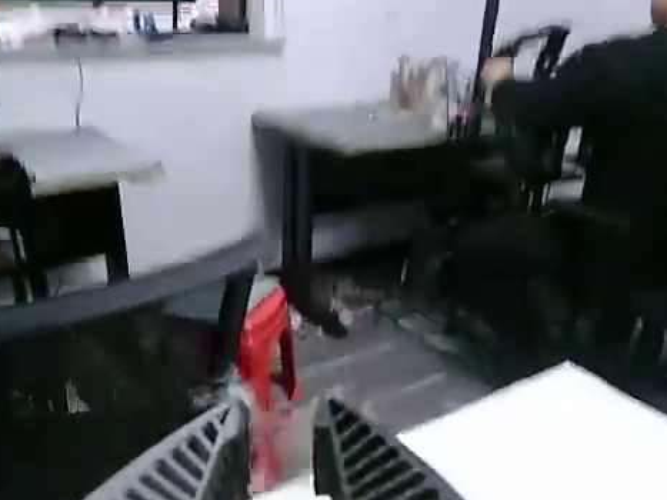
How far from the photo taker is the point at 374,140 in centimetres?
208.3

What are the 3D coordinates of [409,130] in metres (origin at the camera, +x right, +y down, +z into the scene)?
(0.254, -0.402, 2.236)

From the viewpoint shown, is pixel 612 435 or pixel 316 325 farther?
pixel 316 325

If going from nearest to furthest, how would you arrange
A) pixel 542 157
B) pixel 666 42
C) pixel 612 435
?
pixel 612 435
pixel 666 42
pixel 542 157

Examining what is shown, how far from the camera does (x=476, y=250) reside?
2073 millimetres

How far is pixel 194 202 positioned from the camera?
2394 millimetres

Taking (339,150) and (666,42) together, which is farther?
(339,150)

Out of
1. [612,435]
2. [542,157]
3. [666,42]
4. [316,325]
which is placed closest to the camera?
[612,435]

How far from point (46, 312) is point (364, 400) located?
5.191 ft

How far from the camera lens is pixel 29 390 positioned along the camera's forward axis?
496 mm

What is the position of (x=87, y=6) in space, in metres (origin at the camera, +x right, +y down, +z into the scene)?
(-0.833, -0.824, 2.191)

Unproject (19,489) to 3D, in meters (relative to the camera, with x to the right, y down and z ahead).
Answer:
(-0.287, 0.219, 0.563)

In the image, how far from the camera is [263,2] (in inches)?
91.68

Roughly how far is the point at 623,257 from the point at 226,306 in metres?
1.34

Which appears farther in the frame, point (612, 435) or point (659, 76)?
point (659, 76)

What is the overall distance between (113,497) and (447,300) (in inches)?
95.36

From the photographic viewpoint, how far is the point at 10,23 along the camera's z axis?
6.784 feet

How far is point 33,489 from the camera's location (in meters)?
0.57

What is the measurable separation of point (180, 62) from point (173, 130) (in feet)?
0.75

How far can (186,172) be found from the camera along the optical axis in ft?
7.67

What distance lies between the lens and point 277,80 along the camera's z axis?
2.43 m

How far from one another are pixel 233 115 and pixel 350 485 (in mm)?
2360

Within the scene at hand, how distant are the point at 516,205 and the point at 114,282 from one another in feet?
5.62
